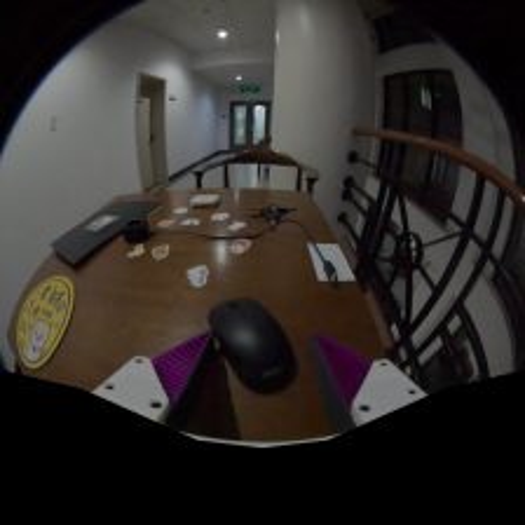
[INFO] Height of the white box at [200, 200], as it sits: 20 millimeters
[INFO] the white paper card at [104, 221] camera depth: 406 millimeters
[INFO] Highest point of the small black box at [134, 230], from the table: 32 millimeters
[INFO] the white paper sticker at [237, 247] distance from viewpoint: 345 millimeters
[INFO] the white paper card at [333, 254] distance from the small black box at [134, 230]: 373 millimeters
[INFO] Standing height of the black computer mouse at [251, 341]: 37 millimeters
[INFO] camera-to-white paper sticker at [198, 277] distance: 280 millimeters
